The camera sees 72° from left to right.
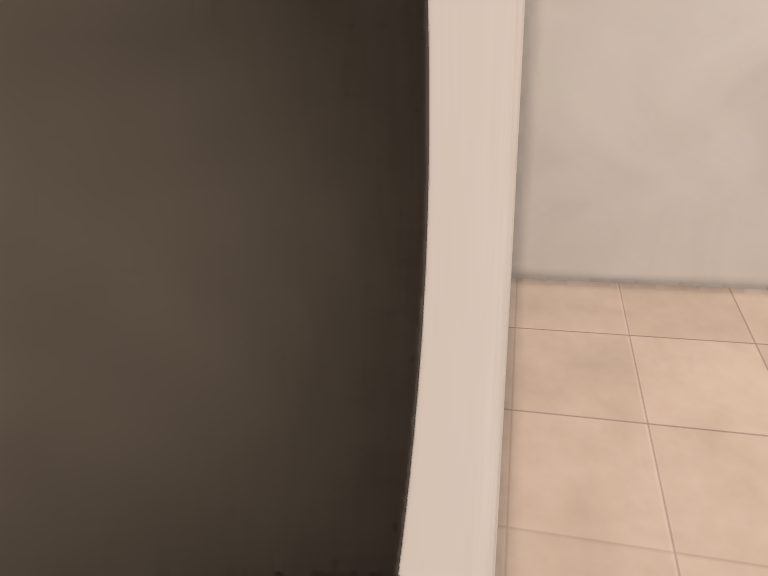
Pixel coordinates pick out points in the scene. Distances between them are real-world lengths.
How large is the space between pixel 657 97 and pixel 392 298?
1.215m

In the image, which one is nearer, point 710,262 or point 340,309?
point 340,309

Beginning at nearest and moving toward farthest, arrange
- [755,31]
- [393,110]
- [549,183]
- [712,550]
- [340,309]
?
[340,309] → [393,110] → [712,550] → [755,31] → [549,183]

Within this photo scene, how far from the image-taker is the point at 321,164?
23.2 cm

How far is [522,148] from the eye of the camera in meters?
1.439

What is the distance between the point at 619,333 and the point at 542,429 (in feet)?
1.344

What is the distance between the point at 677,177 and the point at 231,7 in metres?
1.499

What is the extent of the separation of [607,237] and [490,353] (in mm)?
1583

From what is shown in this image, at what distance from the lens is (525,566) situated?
98.4cm

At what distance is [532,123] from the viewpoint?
139.3 centimetres

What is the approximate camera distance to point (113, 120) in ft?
0.367

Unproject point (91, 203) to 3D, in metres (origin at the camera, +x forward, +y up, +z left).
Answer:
(0.107, 0.017, 0.059)

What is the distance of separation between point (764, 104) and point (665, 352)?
0.634 metres

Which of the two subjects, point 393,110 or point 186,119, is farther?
point 393,110

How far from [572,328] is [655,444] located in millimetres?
400

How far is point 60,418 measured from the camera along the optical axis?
0.336 feet

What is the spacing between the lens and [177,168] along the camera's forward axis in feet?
0.439

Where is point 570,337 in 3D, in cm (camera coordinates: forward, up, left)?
(145.5, -13.5, -51.0)

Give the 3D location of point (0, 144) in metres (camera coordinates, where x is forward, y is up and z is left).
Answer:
(0.088, 0.024, 0.063)

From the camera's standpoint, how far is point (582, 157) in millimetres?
1418

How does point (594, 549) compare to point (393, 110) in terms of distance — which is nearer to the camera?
point (393, 110)

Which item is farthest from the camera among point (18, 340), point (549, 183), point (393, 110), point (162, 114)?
point (549, 183)

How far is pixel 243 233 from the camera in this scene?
0.551ft
